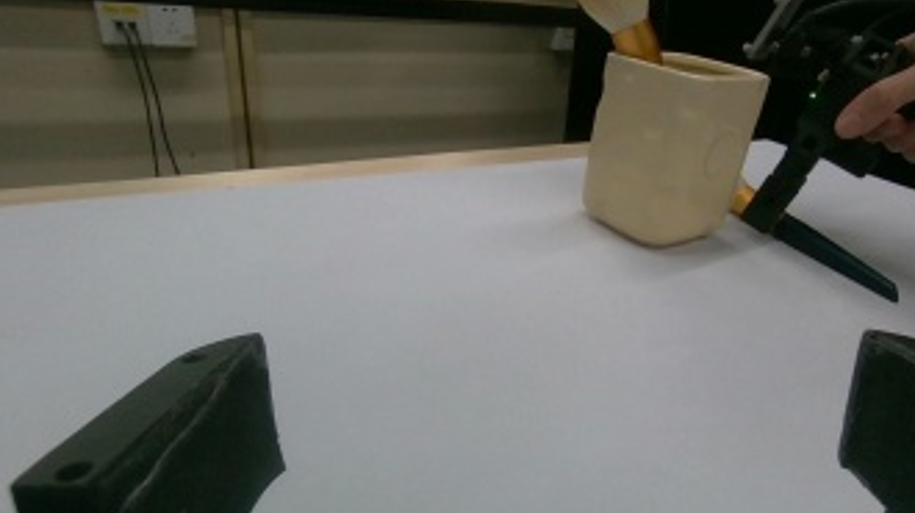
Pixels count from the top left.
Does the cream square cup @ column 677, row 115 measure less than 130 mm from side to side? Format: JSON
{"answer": true}
